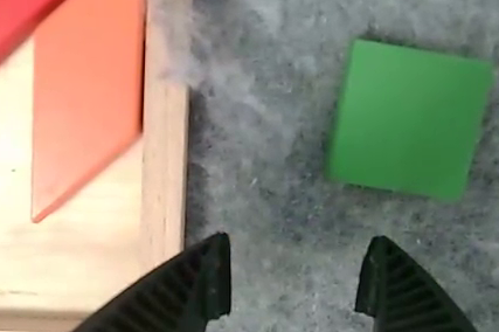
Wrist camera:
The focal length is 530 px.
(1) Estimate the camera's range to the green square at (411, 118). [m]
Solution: Roughly 0.139 meters.
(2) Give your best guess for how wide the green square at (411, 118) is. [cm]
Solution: Close to 3.8 centimeters.
